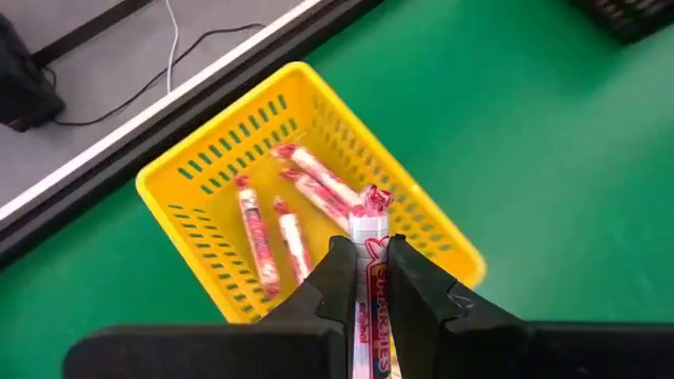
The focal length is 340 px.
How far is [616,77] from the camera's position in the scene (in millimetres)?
249

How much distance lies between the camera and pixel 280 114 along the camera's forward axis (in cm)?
20.9

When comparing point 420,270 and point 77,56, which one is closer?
point 420,270

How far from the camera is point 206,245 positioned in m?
0.195

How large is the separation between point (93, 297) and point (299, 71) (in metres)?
0.198

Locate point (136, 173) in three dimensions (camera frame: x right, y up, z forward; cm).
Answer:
(-14.2, 1.4, 23.7)

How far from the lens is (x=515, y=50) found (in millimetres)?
255

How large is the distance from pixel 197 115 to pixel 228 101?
23 millimetres

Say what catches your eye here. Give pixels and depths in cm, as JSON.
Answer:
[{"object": "pink-red candy", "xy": [367, 247], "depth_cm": 9.7}, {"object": "yellow bin", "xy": [276, 181], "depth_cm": 23.2}, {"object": "yellow bucket", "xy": [195, 173], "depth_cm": 19.8}]

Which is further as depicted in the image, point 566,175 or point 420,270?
point 566,175

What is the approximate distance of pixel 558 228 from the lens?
0.224 metres

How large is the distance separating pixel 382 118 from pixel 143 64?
1.243m

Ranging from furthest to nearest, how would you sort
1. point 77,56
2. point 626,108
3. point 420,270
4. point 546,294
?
1. point 77,56
2. point 626,108
3. point 546,294
4. point 420,270

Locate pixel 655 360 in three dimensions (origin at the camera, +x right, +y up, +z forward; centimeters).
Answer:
(3.3, -1.8, 3.6)

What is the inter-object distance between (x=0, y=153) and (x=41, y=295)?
129.7cm

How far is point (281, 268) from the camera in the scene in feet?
0.718

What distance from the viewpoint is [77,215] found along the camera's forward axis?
231 millimetres

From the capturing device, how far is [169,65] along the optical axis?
1.176 m
